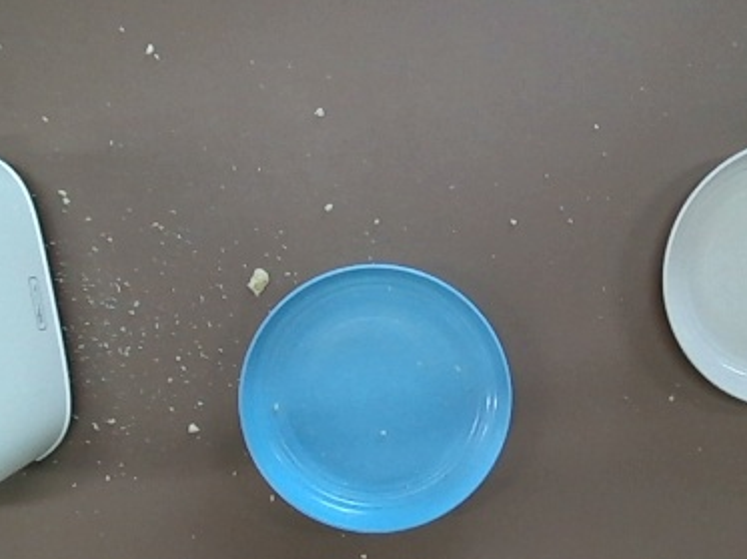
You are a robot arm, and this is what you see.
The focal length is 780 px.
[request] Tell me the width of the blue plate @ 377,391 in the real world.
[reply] I'd estimate 19.8 cm.
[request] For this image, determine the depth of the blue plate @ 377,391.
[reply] 58.0 cm or so.
